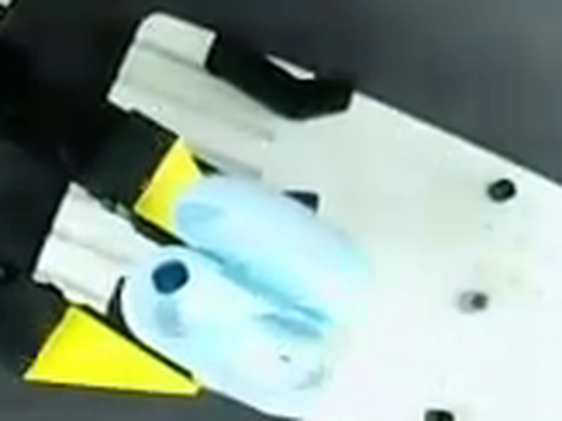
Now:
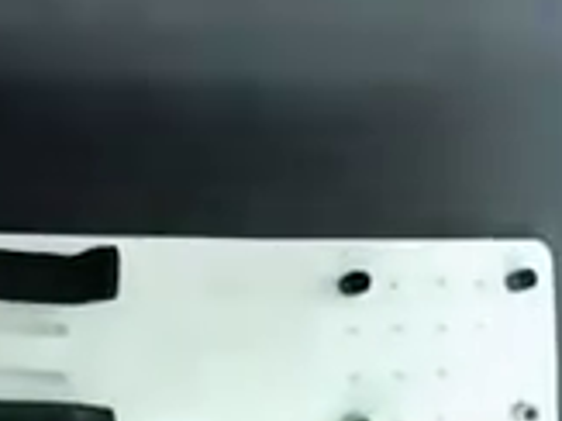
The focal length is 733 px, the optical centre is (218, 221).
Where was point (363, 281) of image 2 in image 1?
[509, 191]
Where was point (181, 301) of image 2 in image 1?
[372, 147]
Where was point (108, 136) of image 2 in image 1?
[345, 9]
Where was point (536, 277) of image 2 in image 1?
out of view
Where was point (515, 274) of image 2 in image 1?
out of view
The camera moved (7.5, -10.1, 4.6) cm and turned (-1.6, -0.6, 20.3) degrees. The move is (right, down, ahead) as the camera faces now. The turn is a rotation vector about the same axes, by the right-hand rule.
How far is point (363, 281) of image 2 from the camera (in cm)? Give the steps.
In image 1: (509, 191)
Lens distortion: too large to triangulate
Depth by eye ≈ 30.3 cm
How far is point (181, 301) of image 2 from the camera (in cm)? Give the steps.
In image 1: (372, 147)
Lens distortion: small
Corrected for the turn = (372, 147) rotated by (1.6, 0.6, -20.3) degrees = (341, 76)
Shift in y = 76 - 301 = -225 px
Pixels from centre = 76 - 221 = -145 px
Depth = (focal length * move down - pixels from centre * move ahead) / shift = (733 * (-10.1) - (-145) * 4.6) / (-225) = (-7403.3 - (-667)) / (-225) = -6736.3 / (-225) = 29.9 cm
